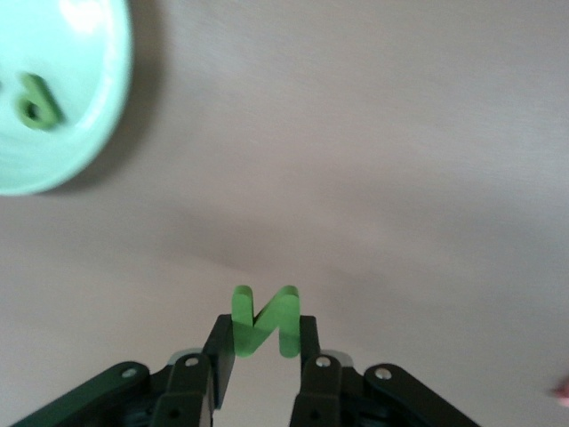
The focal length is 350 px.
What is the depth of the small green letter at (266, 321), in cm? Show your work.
True span ≈ 2.9 cm
Endpoints: (233, 321), (299, 321)
Span in pixels = 299 − 233 = 66 px
Depth = focal length × true span ÷ span in pixels = 350 × 2.9 ÷ 66 = 15.4 cm
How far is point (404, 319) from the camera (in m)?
0.243
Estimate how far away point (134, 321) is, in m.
0.272
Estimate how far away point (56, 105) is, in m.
0.225
